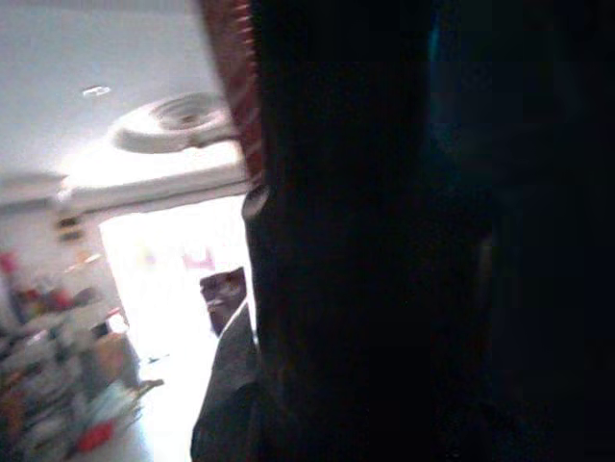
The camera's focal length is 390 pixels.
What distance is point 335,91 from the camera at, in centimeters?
6.1
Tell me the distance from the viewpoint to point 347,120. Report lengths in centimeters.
6.2
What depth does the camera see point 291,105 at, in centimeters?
6.3
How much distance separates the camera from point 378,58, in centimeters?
6.0
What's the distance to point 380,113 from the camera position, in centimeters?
6.2
